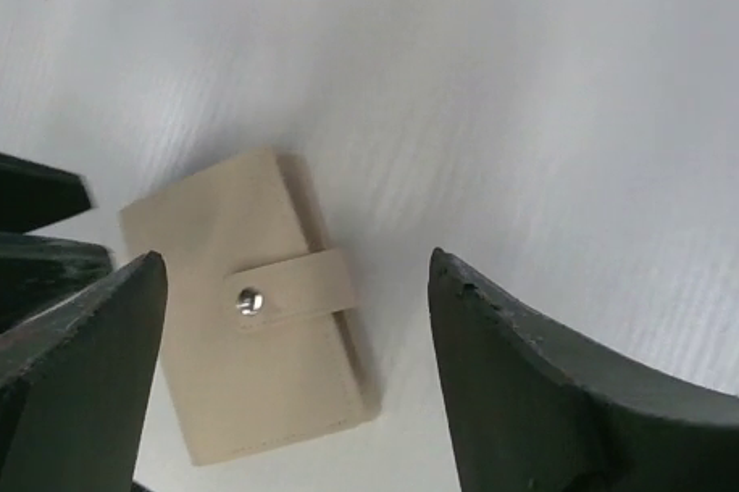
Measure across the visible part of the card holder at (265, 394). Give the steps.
Real size ≈ 10.5 cm
Edge pixels: (211, 167), (292, 442)
Size in the image = sqrt((292 - 211)^2 + (442 - 167)^2) = 287 px
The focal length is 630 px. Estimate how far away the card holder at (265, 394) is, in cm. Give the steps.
Depth = focal length * real size / size in the image = 630 * 10.5 / 287 = 23.0 cm
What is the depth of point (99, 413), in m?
0.100
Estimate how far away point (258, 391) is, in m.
0.229
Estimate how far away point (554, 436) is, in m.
0.076
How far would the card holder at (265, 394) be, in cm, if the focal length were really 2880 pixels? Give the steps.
Depth = focal length * real size / size in the image = 2880 * 10.5 / 287 = 105.4 cm
